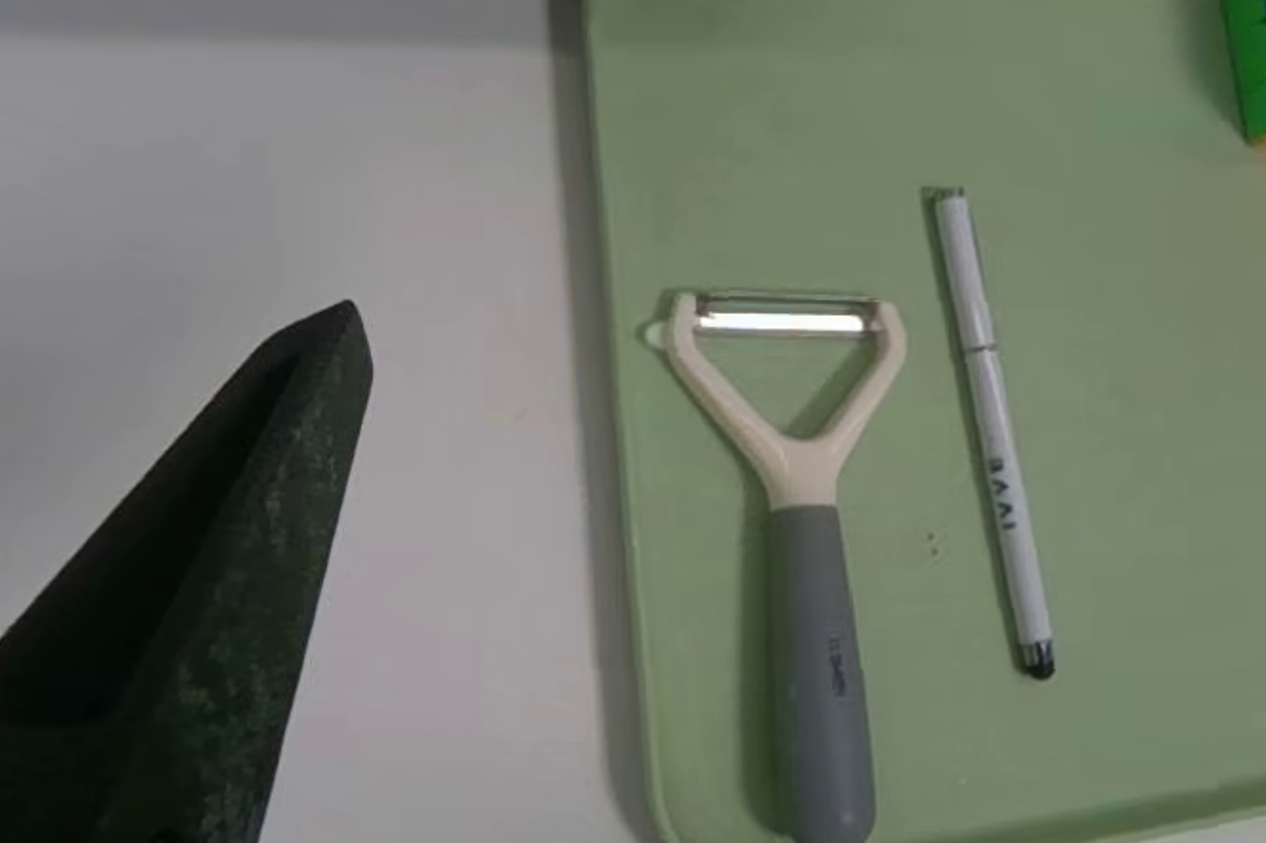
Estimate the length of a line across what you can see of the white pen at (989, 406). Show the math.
Physical size ≈ 14.0 cm
Opposite edges: (948, 188), (1041, 678)
Size in the image = sqrt((1041 - 948)^2 + (678 - 188)^2) = 499 px
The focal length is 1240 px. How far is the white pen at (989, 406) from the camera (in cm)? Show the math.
Depth = focal length * physical size / size in the image = 1240 * 14.0 / 499 = 34.8 cm
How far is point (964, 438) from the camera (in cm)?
34.8
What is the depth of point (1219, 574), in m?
0.366
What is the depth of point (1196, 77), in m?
0.399
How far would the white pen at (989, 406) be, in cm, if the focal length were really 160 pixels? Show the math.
Depth = focal length * physical size / size in the image = 160 * 14.0 / 499 = 4.5 cm
